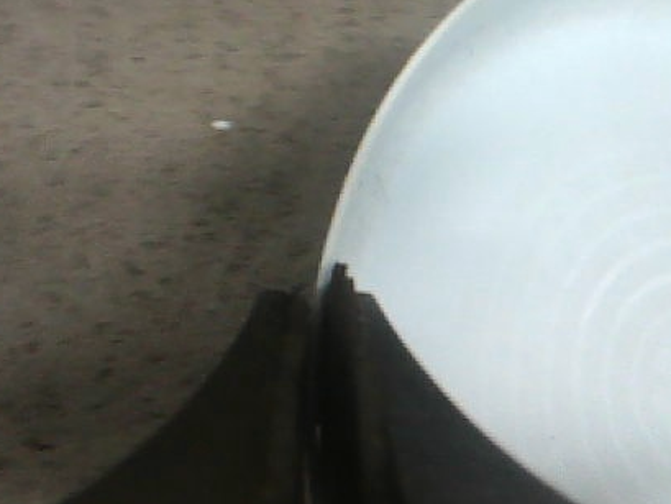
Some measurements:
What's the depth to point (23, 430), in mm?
The estimated depth of point (23, 430) from the camera is 212 mm.
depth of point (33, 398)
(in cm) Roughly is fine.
From where the picture was taken, point (33, 398) is about 21 cm away.
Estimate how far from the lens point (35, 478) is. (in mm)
The depth of point (35, 478) is 210 mm.
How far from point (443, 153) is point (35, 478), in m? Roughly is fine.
The vector from point (35, 478) to point (443, 153) has a length of 0.13 m.
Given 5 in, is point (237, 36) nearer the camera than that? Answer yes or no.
No.
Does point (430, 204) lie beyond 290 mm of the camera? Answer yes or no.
No.
